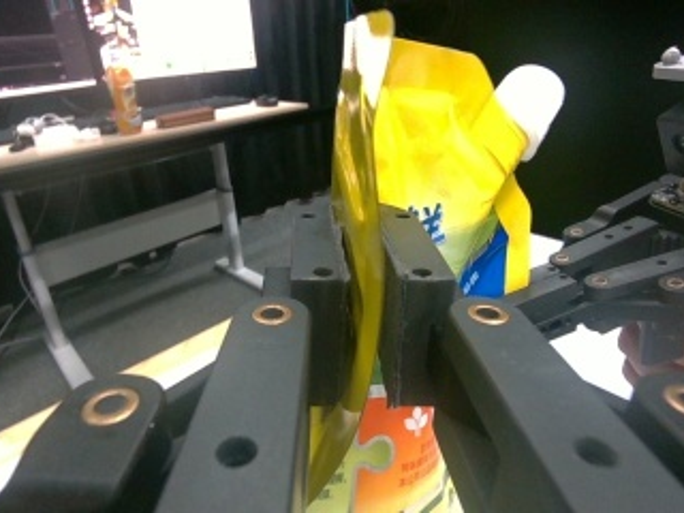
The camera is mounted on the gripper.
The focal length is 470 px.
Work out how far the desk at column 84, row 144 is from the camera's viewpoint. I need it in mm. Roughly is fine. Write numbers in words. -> One thousand ninety millimetres.
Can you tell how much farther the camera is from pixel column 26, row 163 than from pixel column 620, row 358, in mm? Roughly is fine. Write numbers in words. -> Five hundred millimetres.
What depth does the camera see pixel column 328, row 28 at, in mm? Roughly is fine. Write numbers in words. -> Two thousand five hundred fifty-nine millimetres.
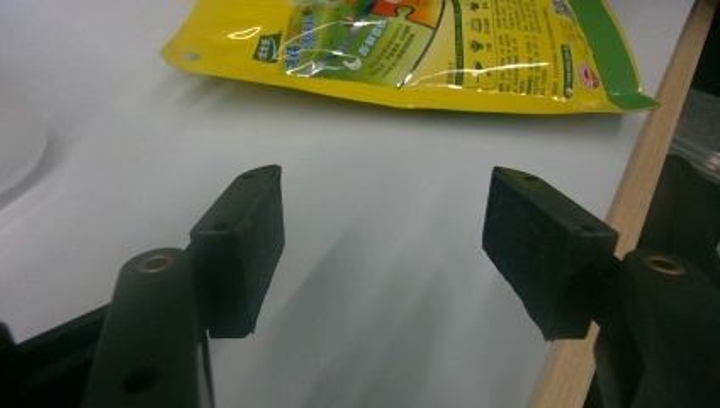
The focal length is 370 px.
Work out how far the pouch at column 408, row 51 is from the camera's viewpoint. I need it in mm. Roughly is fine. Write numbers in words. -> One hundred sixty millimetres.
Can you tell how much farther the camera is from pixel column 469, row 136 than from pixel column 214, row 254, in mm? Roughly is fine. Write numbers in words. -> Ninety-three millimetres.
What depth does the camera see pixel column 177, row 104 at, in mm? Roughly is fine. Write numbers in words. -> One hundred fifty-seven millimetres.
